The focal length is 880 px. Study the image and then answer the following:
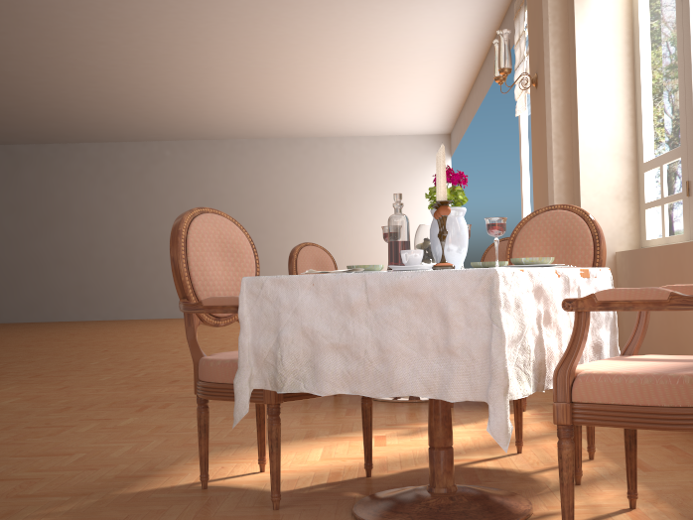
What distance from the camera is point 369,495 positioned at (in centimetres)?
264

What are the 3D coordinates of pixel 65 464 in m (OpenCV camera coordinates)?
(-1.06, 0.77, 3.37)

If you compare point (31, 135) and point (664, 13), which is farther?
point (31, 135)

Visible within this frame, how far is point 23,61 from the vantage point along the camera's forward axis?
12968 millimetres

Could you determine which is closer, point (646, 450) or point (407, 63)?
point (646, 450)

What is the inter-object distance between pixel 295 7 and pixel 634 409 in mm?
9433

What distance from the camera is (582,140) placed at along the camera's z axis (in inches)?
205

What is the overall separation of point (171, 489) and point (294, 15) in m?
8.92

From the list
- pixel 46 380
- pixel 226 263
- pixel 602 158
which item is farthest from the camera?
pixel 46 380

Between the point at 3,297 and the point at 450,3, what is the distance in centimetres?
1366

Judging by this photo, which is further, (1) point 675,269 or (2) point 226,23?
(2) point 226,23

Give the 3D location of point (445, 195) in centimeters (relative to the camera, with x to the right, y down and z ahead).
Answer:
(25, -16, 221)

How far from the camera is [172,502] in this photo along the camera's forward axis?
8.89 feet

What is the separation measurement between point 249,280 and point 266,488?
807mm

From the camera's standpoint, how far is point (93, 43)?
39.7 ft

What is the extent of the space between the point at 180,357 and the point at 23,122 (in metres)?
11.0

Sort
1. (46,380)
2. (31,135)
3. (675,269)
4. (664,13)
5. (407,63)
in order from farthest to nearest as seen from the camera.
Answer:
(31,135), (407,63), (46,380), (664,13), (675,269)

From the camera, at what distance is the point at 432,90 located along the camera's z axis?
1535 centimetres

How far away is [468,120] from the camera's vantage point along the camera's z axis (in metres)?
15.9

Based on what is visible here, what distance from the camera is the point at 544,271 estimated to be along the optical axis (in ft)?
7.16

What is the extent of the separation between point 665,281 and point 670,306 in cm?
253

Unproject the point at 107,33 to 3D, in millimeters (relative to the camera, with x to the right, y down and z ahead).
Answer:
(-3093, -2946, 11632)

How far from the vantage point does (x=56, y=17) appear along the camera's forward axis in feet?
35.9
